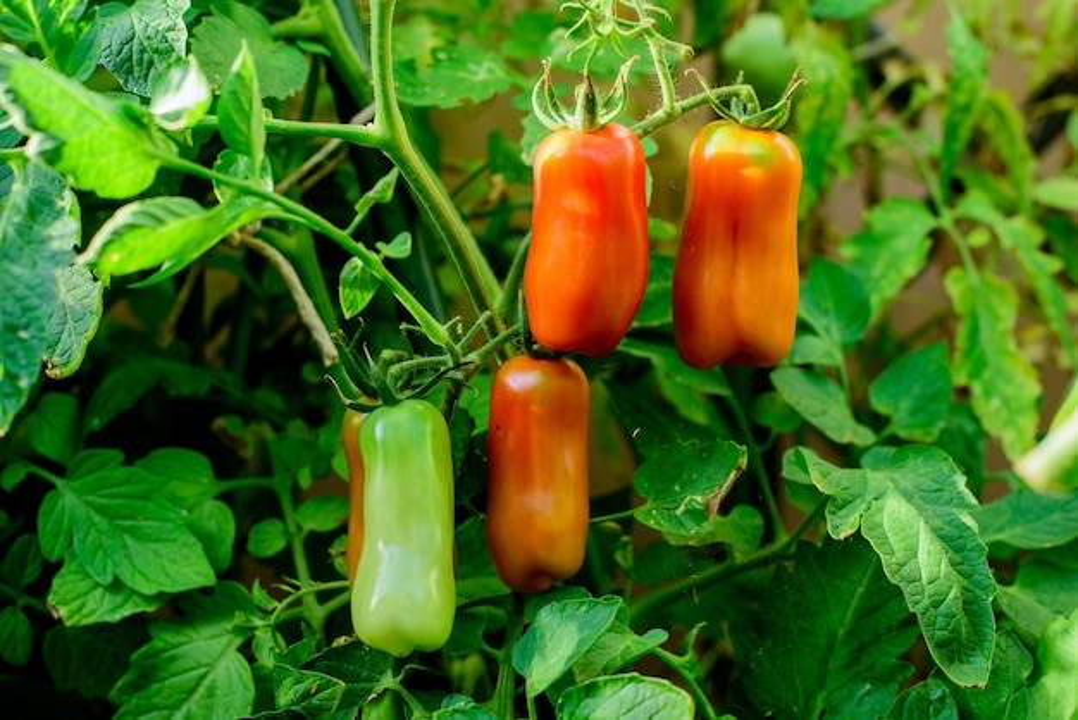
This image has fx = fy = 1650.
The physical width of the ripening tomato at (737, 248) comes out to 0.040 m.
Straight-line distance, the green tomato at (407, 531) to the ripening tomato at (737, 248): 0.150 m.
The longest visible dimension of the green leaf at (920, 546) is 0.086 m.
Tip to tip, the green tomato at (407, 531) measures about 0.082 m.
